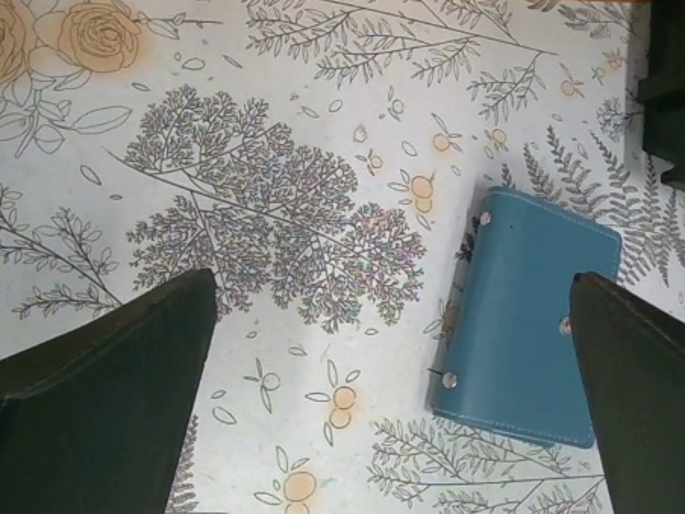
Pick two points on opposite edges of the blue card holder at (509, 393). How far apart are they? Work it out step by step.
True span ≈ 10.3 cm
Edges: (510, 436), (564, 212)
Span in pixels = √((564 − 510)² + (436 − 212)²) = 230 px
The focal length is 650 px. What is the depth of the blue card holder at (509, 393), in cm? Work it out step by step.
Depth = focal length × true span / span in pixels = 650 × 10.3 / 230 = 29.1 cm
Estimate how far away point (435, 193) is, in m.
0.29
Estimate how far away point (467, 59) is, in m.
0.31
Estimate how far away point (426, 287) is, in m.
0.29
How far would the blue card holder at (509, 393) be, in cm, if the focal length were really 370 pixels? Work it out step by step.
Depth = focal length × true span / span in pixels = 370 × 10.3 / 230 = 16.6 cm
